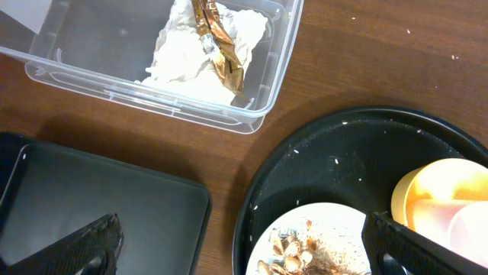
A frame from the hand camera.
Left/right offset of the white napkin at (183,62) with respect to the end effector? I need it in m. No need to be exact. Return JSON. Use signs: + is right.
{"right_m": -0.08}

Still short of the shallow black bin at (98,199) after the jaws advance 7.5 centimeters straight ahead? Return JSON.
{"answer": true}

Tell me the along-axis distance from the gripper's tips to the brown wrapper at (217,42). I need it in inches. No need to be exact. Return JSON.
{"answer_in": 10}

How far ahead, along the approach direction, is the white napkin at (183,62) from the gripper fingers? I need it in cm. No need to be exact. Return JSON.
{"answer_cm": 25}

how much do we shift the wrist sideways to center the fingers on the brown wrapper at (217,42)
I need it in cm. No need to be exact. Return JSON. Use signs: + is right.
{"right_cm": -3}

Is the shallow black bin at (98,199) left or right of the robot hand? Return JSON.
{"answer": "left"}

